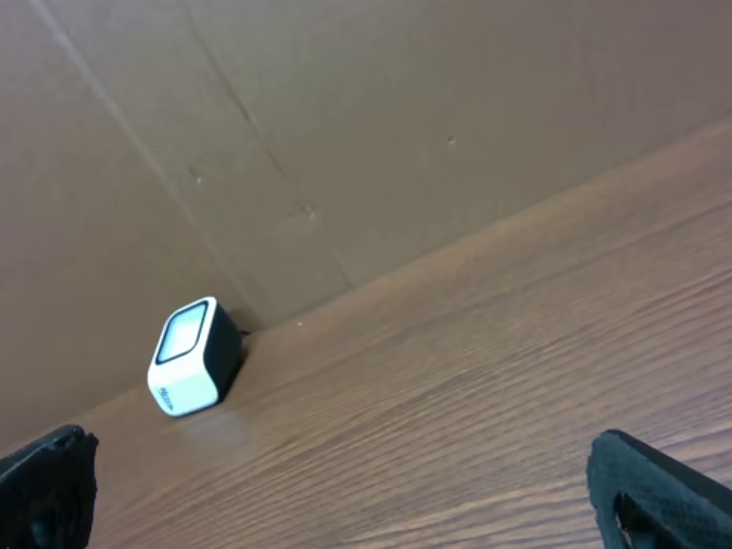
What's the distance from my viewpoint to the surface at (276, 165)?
about 59.9cm
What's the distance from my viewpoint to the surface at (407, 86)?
about 54.8cm
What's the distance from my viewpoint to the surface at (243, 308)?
about 69.9cm
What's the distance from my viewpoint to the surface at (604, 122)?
about 55.4cm
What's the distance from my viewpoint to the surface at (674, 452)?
about 26.6cm
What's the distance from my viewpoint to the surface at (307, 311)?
about 67.6cm
